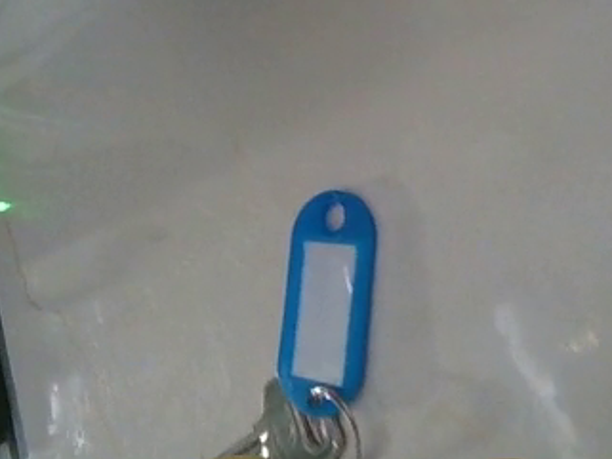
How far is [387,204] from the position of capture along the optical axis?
0.157 meters

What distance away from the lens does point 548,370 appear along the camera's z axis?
129 mm

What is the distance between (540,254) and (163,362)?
11.6 cm

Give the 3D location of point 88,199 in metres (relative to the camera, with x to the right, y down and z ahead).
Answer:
(-0.068, -0.010, 0.241)

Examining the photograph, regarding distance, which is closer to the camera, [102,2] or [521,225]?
[521,225]

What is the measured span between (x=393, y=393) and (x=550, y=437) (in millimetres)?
35

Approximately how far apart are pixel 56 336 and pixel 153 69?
0.308ft

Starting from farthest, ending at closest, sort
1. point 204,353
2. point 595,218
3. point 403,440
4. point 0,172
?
point 0,172
point 204,353
point 403,440
point 595,218

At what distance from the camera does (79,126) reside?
0.815 ft

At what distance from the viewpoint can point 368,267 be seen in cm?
15.8

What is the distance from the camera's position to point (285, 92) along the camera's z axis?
18.0 centimetres

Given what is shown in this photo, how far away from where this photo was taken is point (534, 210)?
0.434 feet

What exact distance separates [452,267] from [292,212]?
0.153ft

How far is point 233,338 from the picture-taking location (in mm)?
188

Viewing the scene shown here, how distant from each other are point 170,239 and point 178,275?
0.42 inches

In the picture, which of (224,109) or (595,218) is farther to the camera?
(224,109)

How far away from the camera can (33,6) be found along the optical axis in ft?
0.909

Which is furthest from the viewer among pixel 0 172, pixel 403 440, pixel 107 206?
pixel 0 172

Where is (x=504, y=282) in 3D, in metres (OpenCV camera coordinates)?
(0.037, 0.010, 0.136)

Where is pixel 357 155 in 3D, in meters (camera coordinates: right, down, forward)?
(0.011, -0.016, 0.163)

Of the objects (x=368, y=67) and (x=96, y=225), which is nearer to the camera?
(x=368, y=67)

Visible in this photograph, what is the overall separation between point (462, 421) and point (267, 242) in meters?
0.066

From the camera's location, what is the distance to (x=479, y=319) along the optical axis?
139mm
